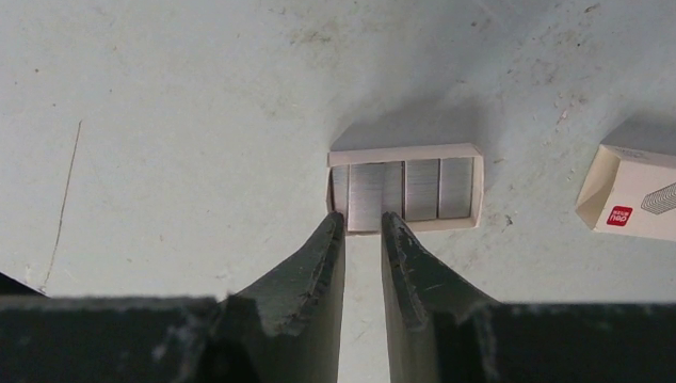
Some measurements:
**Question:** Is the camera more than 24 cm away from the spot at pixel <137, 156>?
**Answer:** No.

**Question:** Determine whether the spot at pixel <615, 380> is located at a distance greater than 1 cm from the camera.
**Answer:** Yes.

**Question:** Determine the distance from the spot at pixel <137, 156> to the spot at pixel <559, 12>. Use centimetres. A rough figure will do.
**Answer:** 16 cm.

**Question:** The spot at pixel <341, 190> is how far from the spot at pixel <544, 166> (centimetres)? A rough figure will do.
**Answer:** 8 cm.

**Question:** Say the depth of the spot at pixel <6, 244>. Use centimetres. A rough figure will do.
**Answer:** 18 cm.

